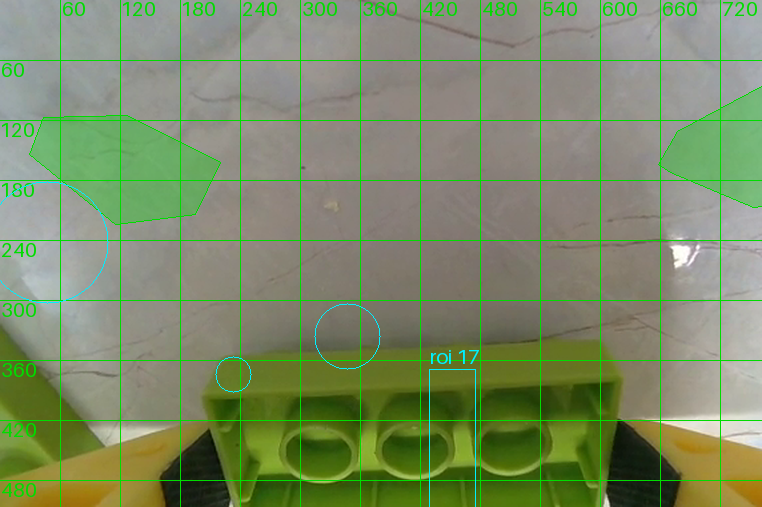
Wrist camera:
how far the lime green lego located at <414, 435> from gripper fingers 0.005 m.
